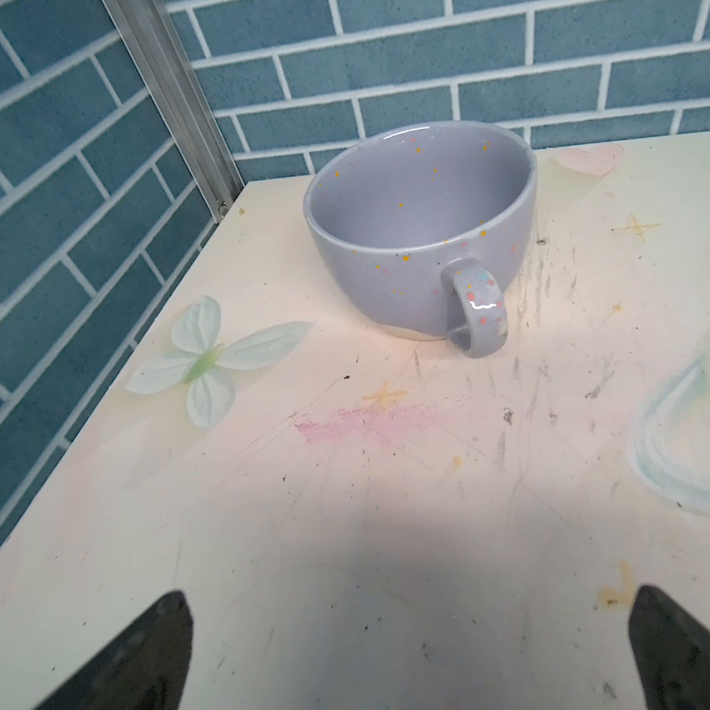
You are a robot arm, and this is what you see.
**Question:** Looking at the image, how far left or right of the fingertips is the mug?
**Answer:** The lateral move that lines the hand up with the mug is 0.5 in to the right.

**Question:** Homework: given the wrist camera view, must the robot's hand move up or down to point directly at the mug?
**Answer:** To aim directly at the mug, the end effector must shift, in its own camera frame, up.

